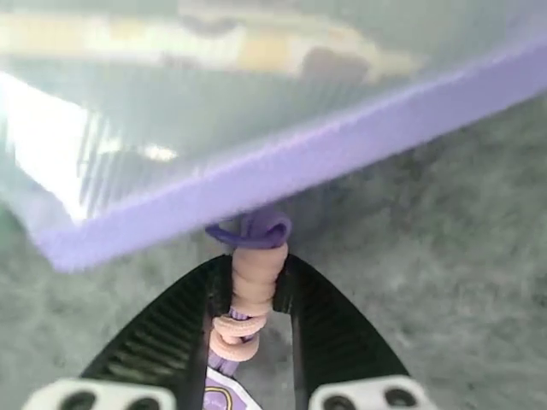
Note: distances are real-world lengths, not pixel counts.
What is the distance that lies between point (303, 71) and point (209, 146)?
0.033m

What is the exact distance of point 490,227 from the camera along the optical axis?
4.72 inches

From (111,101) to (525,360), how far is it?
0.166 meters

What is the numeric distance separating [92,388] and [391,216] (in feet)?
0.291

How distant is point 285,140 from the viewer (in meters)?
0.106

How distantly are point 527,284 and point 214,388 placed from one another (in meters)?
0.119

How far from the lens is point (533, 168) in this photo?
11.2 cm

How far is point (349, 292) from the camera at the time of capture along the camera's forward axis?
131 mm

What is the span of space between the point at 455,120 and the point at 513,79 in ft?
0.056

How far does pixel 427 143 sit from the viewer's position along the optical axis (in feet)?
0.356

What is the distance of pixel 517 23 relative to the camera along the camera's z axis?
3.73 inches

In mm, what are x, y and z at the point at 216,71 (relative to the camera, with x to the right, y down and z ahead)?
(-17, -35, 99)

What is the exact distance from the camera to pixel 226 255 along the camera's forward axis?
12.0 cm

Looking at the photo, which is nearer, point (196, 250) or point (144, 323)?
point (144, 323)

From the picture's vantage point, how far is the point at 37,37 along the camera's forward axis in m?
0.095

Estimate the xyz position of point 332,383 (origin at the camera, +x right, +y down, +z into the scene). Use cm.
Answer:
(1.0, 3.7, 8.0)

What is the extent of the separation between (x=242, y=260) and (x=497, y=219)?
0.079 m

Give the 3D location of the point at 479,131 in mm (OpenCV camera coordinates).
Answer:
(54, -20, 107)

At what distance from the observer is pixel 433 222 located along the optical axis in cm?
11.9

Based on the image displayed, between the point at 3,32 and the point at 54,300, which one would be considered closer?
the point at 3,32

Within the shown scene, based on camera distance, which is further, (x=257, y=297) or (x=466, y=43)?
(x=257, y=297)
